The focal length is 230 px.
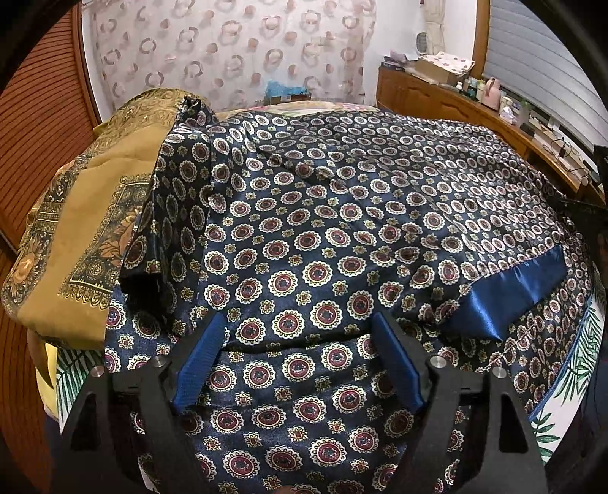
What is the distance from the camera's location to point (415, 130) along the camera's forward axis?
0.859 feet

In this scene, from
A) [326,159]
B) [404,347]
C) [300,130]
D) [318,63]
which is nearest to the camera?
[404,347]

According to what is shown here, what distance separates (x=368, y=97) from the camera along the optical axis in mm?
1741

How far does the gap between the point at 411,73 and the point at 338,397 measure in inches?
81.74

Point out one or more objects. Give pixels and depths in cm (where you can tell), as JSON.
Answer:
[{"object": "plain blue satin band", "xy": [509, 293]}, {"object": "navy medallion-print garment", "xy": [342, 236], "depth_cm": 14.6}, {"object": "leaf-print sheet", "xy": [581, 350]}, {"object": "mustard-gold patterned cloth", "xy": [84, 228]}]

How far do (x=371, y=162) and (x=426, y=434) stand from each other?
21.3 centimetres

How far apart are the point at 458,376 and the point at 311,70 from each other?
2.09 m

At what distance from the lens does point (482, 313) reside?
0.10 meters

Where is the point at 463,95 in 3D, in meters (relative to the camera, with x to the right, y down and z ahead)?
(1.160, -1.117, 1.021)

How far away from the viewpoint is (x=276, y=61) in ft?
4.44

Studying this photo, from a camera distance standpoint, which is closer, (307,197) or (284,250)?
(284,250)

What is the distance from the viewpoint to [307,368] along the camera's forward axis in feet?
0.34

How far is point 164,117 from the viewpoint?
0.17 meters

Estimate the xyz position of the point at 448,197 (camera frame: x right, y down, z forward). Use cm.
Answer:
(13.8, -5.3, 17.6)

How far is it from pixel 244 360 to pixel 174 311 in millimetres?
44

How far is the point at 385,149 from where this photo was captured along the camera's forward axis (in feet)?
0.73

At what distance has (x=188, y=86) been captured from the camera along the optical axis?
4.275ft

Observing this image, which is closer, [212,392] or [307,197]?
[212,392]
